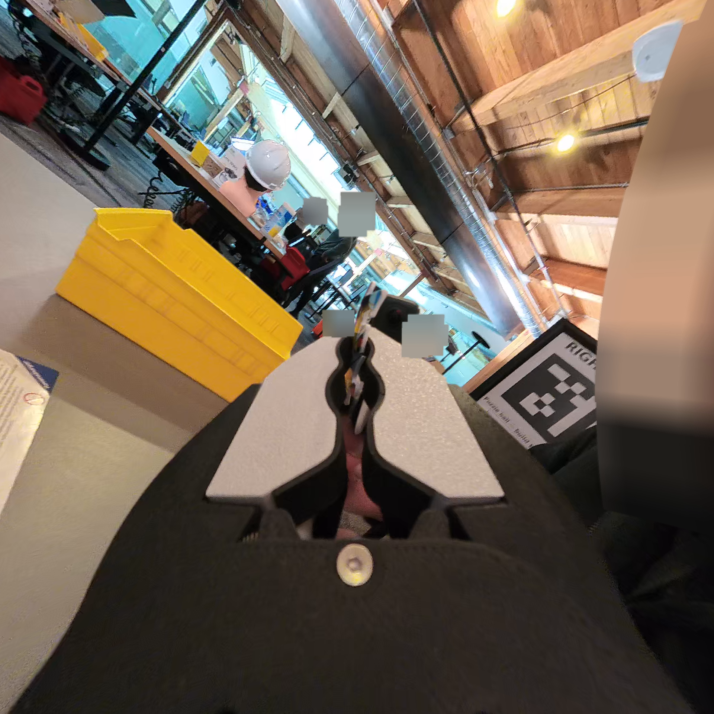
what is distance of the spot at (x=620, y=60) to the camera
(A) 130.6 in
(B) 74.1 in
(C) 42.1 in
B
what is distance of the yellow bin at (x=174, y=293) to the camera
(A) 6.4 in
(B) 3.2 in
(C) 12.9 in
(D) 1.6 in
C
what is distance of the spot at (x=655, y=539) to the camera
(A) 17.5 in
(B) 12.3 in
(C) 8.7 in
C
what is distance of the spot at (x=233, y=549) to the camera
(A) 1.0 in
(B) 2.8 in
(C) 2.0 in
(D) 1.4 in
C
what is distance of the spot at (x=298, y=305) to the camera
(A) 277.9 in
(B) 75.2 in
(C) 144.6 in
C
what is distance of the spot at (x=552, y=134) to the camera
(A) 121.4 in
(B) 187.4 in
A
